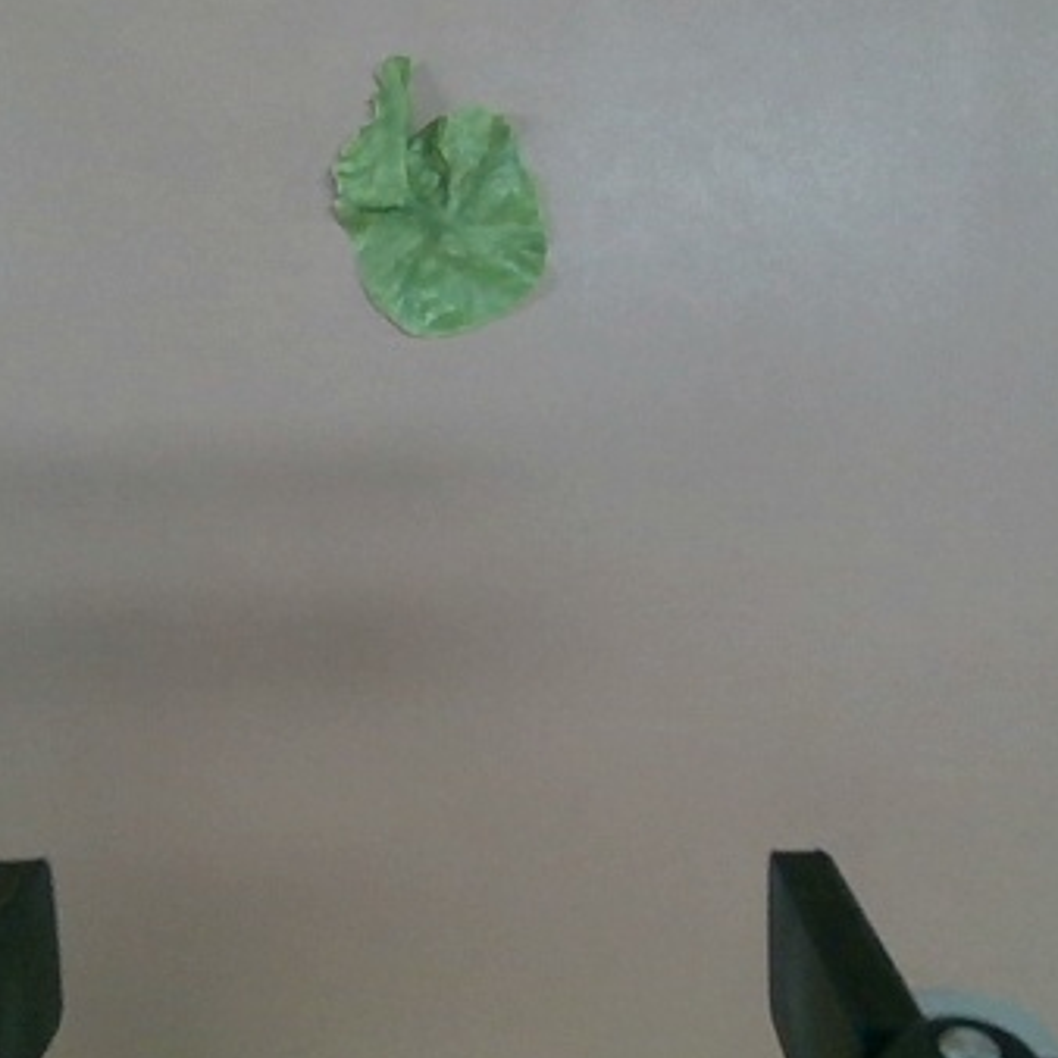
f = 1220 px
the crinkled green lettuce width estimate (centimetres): 9.8
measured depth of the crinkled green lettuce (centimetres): 61.2
